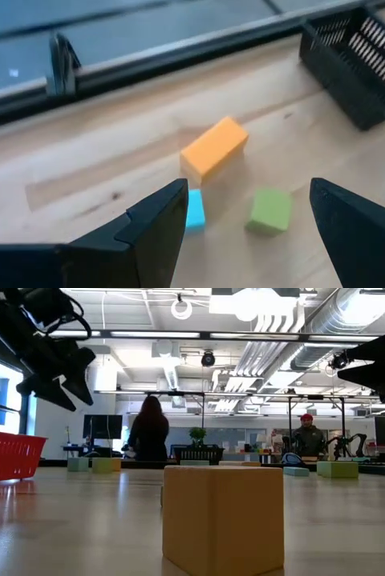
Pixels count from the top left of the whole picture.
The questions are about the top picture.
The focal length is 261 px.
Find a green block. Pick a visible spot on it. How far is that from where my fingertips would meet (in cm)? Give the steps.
Where the fingertips would meet: at (254, 191), depth ≈ 11.0 cm
Green block: at (269, 211), depth ≈ 21.4 cm
Forward = object depth - fingertip depth = 21.4 - 11.0 = 10.4 cm
Right of the fingertips ≈ 2.3 cm
Down from the fingertips ≈ 3.5 cm
Straight-line distance = sqrt(forward^2 + right^2 + down^2) = sqrt(10.4^2 + 2.3^2 + 3.5^2) = 11.2 cm
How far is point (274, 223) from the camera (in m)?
0.210
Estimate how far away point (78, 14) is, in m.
1.301
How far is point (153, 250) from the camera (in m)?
0.068
